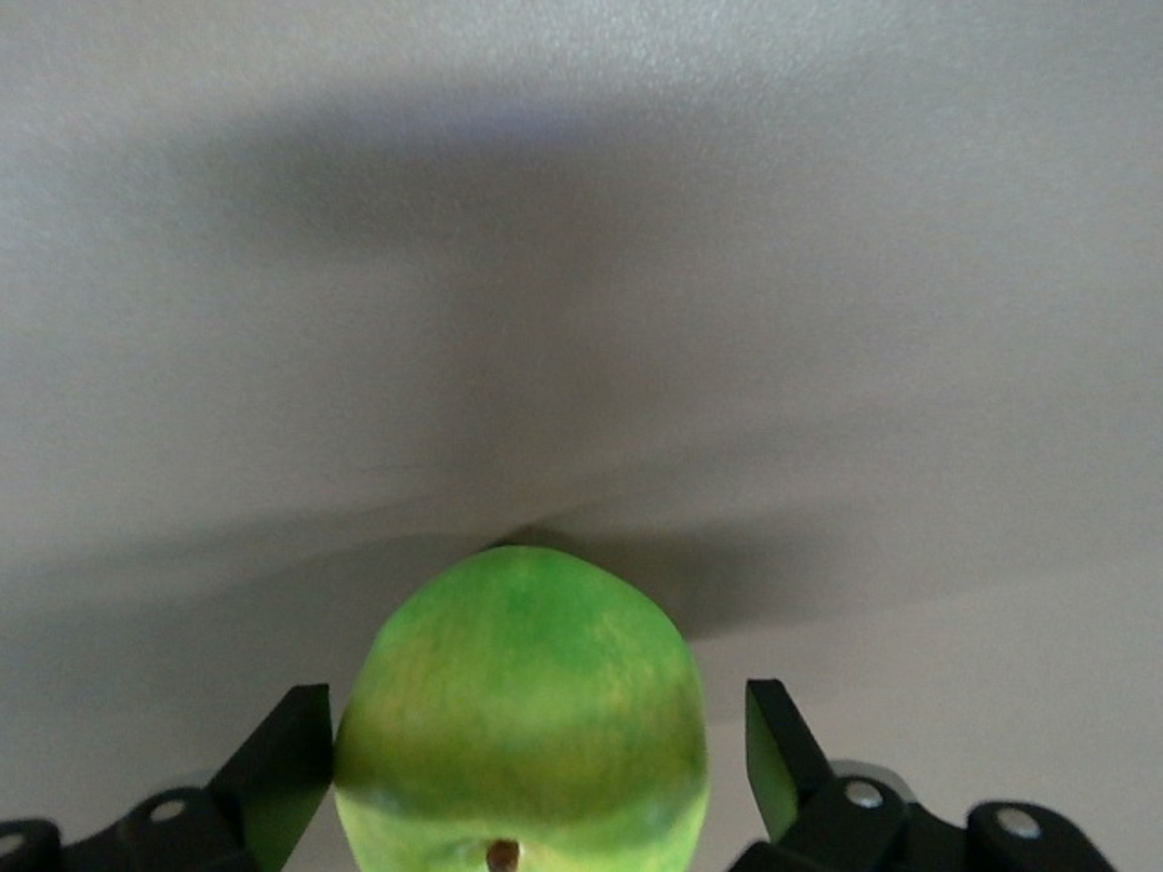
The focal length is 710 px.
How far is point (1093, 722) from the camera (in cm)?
20.2
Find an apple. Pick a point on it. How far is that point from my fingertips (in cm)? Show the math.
Where the fingertips would meet: pixel (539, 694), depth ≈ 16.4 cm
Apple: pixel (522, 734), depth ≈ 12.8 cm
Forward = object depth - fingertip depth = 12.8 - 16.4 = -3.6 cm
Right of the fingertips ≈ -0.1 cm
Down from the fingertips ≈ -0.5 cm
Straight-line distance = sqrt(forward^2 + right^2 + down^2) = sqrt((-3.6)^2 + (-0.1)^2 + (-0.5)^2) = 3.6 cm
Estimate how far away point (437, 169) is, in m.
0.136
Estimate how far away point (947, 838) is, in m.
0.100
